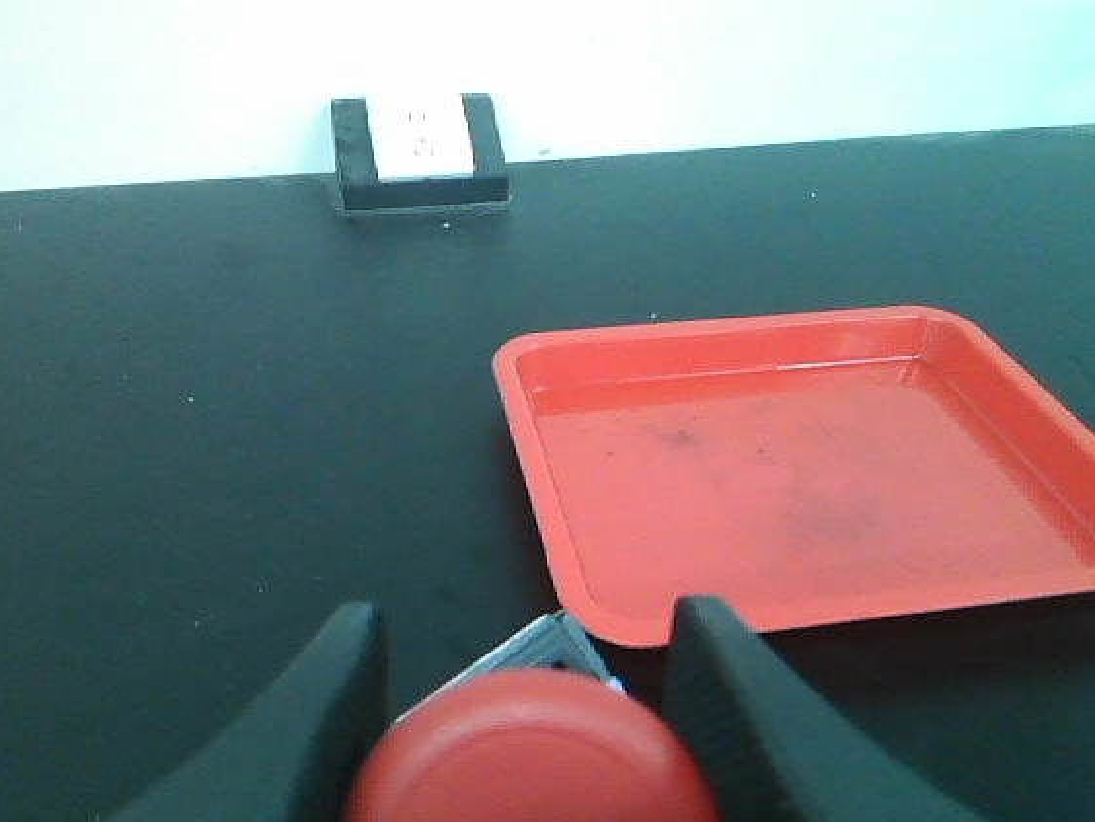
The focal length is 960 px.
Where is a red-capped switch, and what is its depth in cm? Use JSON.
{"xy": [532, 807], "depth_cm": 8.8}
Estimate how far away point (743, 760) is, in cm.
8.8
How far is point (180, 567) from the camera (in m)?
0.49
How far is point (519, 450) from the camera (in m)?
0.53
